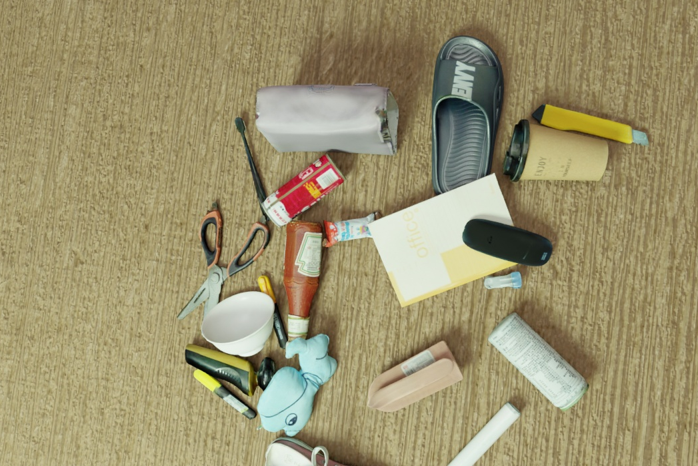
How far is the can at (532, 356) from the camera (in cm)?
89.1
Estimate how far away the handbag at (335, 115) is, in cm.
93.4
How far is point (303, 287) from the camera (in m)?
0.93
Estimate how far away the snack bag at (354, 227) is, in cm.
96.4
